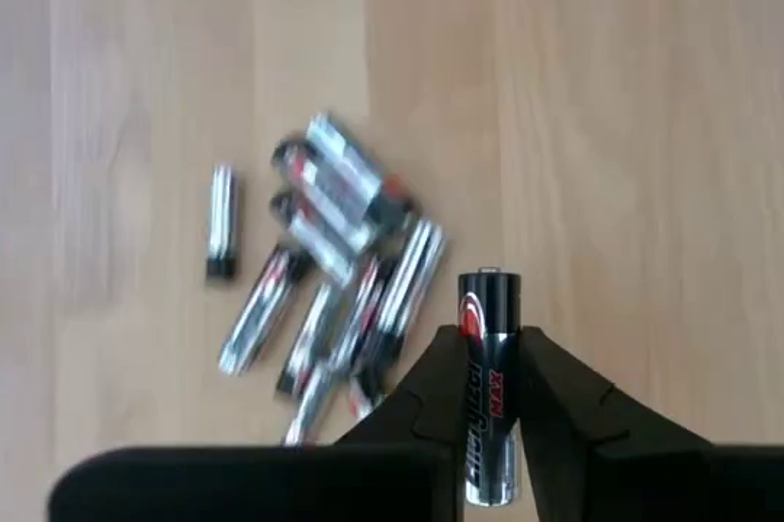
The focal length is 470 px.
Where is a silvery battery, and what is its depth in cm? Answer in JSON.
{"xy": [224, 193], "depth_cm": 17.2}
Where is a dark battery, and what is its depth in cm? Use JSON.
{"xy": [488, 287], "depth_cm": 9.7}
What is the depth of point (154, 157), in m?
0.185
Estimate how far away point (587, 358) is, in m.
0.156
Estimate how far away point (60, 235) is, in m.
0.191
